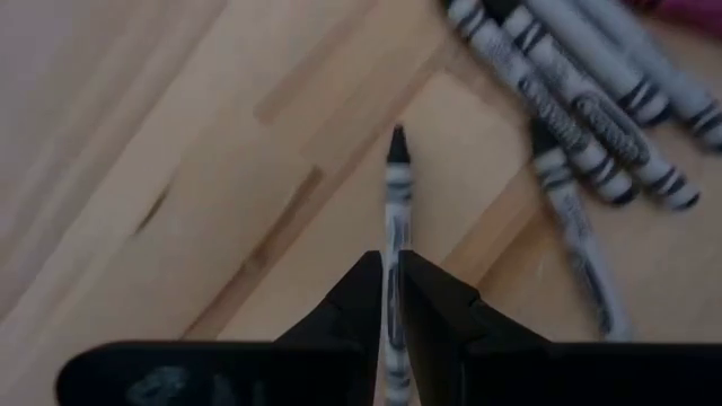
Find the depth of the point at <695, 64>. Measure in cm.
11.5 centimeters
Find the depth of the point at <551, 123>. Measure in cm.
11.5 centimeters
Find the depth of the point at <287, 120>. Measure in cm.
12.6 centimeters
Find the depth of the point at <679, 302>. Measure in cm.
12.0 centimeters
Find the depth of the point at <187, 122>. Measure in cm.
12.9 centimeters
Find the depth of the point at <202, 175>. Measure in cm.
13.0 centimeters
